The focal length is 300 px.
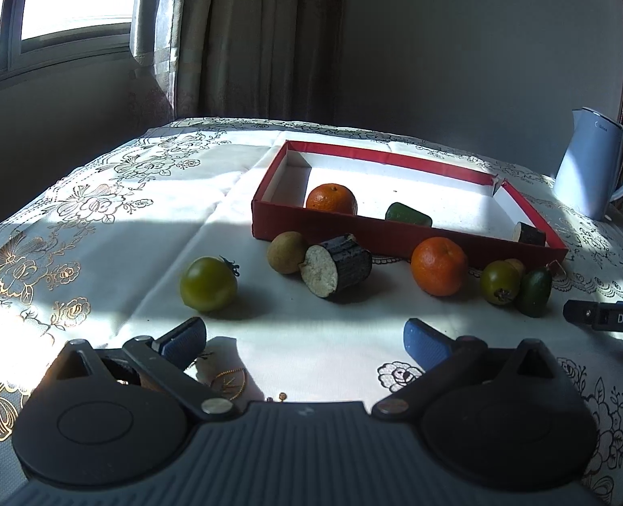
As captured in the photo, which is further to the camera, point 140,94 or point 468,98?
point 468,98

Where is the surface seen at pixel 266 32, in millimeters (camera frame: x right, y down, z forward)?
(-136, -681, 737)

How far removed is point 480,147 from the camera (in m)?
1.14

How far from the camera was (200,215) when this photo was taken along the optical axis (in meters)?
0.27

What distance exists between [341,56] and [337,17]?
198mm

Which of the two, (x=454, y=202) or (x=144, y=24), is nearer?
(x=454, y=202)

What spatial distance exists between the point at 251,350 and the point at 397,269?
5.14 inches

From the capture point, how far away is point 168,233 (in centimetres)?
23.9

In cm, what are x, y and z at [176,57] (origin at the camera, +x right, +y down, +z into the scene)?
(-32.7, -47.6, 56.1)

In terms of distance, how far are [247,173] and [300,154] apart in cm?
7.5

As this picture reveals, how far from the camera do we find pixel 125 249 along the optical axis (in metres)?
0.21

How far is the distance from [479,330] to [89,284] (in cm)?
27.8

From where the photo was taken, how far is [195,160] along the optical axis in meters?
0.38

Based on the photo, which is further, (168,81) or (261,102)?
(261,102)

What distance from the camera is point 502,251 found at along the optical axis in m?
0.22

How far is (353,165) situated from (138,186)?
27.2 cm

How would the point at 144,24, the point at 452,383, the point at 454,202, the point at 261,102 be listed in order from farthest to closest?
the point at 261,102 > the point at 144,24 > the point at 454,202 > the point at 452,383

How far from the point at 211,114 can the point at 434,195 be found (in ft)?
2.04

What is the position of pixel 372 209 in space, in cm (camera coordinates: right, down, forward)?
(6.2, -4.5, 30.3)

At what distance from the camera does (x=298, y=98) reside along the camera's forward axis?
1111 millimetres

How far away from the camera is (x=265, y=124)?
583 millimetres

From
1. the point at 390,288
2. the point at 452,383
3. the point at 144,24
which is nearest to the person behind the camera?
the point at 452,383

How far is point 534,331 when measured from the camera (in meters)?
0.18
